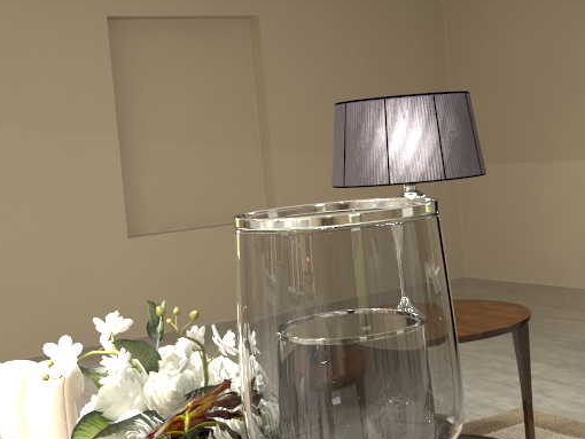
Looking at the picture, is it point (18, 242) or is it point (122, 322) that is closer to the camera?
point (122, 322)

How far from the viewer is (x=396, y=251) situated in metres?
1.07

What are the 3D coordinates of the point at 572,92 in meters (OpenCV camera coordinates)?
(1.78, -0.81, 6.35)

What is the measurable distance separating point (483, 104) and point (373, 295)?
6.24 metres

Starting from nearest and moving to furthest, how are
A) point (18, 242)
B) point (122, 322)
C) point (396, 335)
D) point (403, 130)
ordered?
point (396, 335), point (122, 322), point (403, 130), point (18, 242)

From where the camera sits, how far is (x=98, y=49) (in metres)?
6.07

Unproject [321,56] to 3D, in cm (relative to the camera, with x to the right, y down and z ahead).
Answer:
(20, -110, 684)

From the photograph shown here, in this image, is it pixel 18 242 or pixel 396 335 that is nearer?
pixel 396 335

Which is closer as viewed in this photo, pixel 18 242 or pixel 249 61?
pixel 18 242

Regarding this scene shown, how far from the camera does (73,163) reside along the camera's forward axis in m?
6.01

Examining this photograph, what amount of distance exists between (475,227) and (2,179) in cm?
334

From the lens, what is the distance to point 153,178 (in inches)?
252

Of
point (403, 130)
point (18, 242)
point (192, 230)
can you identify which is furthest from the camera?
point (192, 230)

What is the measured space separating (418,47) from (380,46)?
332 mm

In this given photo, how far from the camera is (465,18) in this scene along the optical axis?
7.16 metres

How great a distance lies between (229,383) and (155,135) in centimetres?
492

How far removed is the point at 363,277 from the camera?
1055 mm

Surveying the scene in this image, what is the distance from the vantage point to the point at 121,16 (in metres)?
6.15

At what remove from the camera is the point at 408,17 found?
720 centimetres

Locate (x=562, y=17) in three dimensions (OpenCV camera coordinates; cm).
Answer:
(172, -128, 635)

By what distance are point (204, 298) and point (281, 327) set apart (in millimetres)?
5410

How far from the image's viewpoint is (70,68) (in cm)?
599

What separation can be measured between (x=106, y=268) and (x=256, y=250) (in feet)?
16.9
